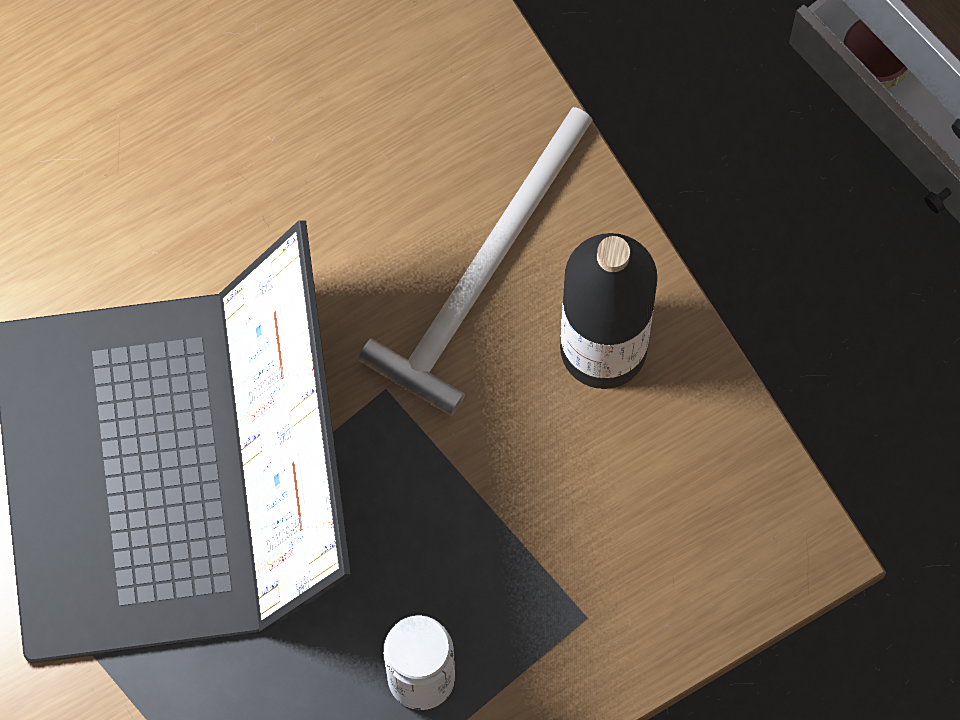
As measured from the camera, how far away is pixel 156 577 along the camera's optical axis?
3493 mm

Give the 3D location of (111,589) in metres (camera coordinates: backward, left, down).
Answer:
(-3.490, 0.363, 0.226)

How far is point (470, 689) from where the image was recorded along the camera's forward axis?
11.395 ft

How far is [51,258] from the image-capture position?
11.812ft

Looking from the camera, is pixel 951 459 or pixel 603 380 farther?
pixel 951 459

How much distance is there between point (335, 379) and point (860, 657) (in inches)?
36.13

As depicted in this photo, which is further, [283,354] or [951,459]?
[951,459]

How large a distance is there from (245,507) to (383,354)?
206mm

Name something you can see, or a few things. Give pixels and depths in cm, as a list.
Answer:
- hammer [475,278]: 356.6 cm
- jar [419,662]: 332.8 cm

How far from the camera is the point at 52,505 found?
3515 millimetres

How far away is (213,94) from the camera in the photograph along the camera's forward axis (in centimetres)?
364.9

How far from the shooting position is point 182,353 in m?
3.557

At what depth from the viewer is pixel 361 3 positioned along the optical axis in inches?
144.76

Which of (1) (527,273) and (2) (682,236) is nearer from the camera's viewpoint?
(1) (527,273)

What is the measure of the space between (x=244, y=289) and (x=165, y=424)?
0.158 m

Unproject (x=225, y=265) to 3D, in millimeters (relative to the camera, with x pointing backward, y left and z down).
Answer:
(-3597, 258, -96)

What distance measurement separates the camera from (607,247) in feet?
10.742

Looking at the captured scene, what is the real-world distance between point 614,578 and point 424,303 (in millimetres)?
342
